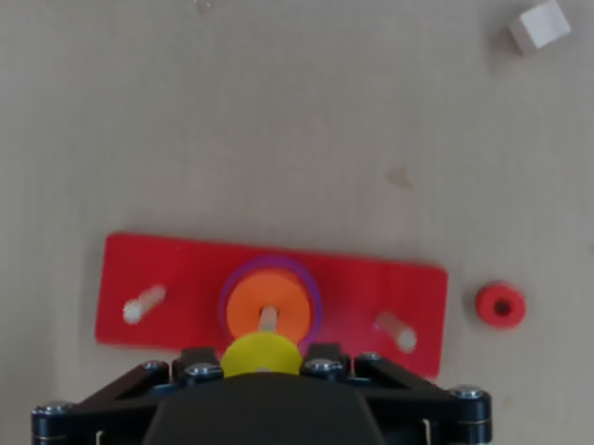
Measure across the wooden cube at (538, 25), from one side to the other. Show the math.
Actual size ≈ 1.9 cm
Opposite edges: (530, 10), (547, 43)
Size in pixels = sqrt((547 - 530)^2 + (43 - 10)^2) = 37 px
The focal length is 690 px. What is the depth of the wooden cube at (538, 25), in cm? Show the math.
Depth = focal length * actual size / size in pixels = 690 * 1.9 / 37 = 35.4 cm
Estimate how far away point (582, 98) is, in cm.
36.6
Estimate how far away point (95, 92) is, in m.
0.371
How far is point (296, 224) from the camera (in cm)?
36.7
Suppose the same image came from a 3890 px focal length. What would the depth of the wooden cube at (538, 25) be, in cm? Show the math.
Depth = focal length * actual size / size in pixels = 3890 * 1.9 / 37 = 199.8 cm
